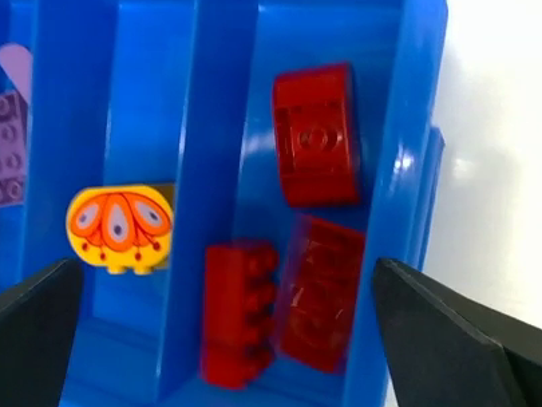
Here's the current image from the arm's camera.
The TCP must translate sideways to align with the red lego seen at (313,118), by 36 millimeters right.
The TCP must translate sideways to align with the purple lego seen at (2,113), by 128 millimeters left.
The TCP must translate sideways to align with the blue tray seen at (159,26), by 35 millimeters left.
